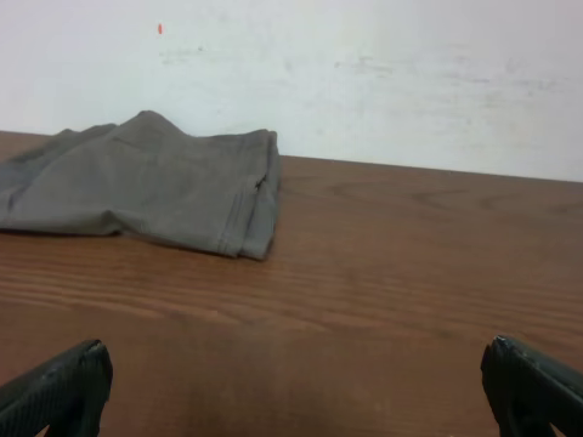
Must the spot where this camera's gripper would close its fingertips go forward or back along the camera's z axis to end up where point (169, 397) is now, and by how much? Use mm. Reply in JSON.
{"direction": "forward", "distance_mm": 165}

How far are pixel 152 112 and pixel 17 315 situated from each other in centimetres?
31.3

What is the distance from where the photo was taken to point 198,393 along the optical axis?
0.866ft

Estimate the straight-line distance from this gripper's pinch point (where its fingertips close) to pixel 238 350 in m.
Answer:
0.21

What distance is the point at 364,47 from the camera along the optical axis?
516 mm

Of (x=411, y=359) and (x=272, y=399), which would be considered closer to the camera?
(x=272, y=399)

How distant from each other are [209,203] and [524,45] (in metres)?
0.45

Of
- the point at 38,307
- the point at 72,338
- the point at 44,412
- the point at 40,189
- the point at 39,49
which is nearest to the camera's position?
the point at 44,412

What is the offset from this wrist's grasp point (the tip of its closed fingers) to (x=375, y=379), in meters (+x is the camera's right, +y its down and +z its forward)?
(0.060, 0.082, 0.186)

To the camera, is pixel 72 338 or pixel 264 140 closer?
pixel 72 338

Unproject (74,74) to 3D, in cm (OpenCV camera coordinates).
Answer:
(-30.2, -20.1, 55.2)

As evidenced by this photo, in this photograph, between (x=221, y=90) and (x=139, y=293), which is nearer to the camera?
(x=139, y=293)

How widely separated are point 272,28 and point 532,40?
0.34m

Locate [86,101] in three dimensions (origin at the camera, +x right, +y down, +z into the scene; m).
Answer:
(-0.295, -0.169, 0.571)

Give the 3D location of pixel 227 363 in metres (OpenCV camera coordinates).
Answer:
(-0.046, 0.105, 0.286)

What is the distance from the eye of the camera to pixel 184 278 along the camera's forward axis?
1.178ft

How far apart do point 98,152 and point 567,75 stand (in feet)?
1.99

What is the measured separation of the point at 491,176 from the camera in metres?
0.60

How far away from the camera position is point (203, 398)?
0.855 feet

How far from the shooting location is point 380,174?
57.5 cm

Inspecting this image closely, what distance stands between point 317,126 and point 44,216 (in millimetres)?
364

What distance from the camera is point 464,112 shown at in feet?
1.82

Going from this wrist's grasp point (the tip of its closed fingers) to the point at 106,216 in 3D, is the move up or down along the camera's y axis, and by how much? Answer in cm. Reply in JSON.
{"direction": "up", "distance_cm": 3.6}

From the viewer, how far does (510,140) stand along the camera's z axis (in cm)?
57.5

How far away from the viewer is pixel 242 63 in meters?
0.53

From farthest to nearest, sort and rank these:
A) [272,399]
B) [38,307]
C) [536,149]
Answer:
[536,149], [38,307], [272,399]

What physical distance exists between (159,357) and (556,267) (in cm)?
40.3
